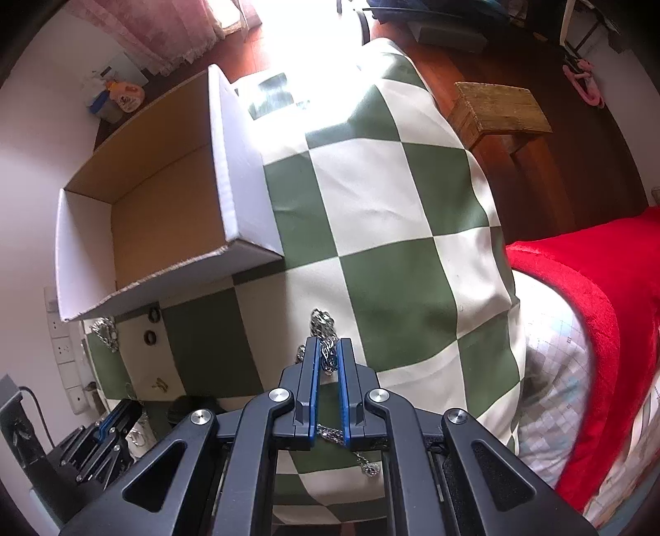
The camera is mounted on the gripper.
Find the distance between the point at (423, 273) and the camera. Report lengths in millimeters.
approximately 162 millimeters
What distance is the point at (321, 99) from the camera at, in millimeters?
approximately 184 millimeters
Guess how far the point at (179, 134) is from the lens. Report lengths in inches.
approximately 5.8 inches
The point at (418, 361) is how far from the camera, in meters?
approximately 0.156 meters
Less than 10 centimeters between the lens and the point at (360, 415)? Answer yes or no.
yes
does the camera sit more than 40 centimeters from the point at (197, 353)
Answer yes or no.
no
